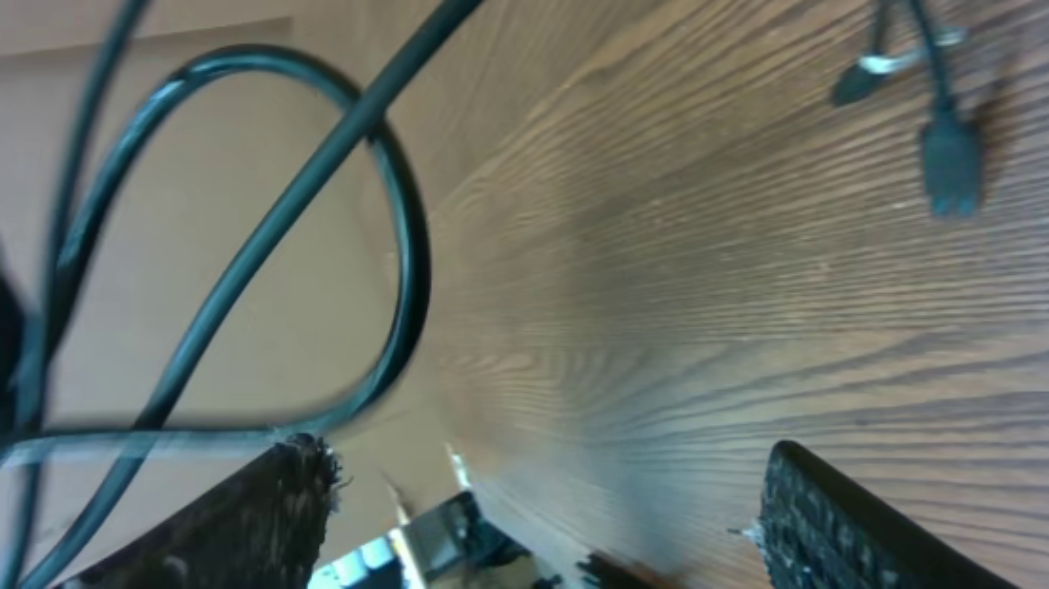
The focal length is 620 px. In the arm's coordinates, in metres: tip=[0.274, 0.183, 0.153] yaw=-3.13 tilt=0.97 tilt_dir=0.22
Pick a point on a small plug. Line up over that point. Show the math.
Small plug: at (951, 141)
Where the gripper would land: (1039, 179)
Offset right in the picture ~ -0.026 m
Offset up in the picture ~ 0.002 m
Picture right, in the arm's axes = (cos(yaw), sin(yaw)) = (cos(-3.13), sin(-3.13)) = (-1.000, -0.012)
Picture up, in the arm's axes = (-sin(yaw), cos(yaw)) = (0.012, -1.000)
Move = offset right * picture right + offset up * picture up = -0.026 * (-1.000, -0.012) + 0.002 * (0.012, -1.000) = (0.026, -0.002) m
Goal = tip + move = (0.274, 0.183) + (0.026, -0.002) = (0.300, 0.181) m
Distance to move = sqrt(0.026**2 + (-0.002)**2) = 0.026 m
Lined up already (within 0.02 m)? 0.026 >= 0.02, so no
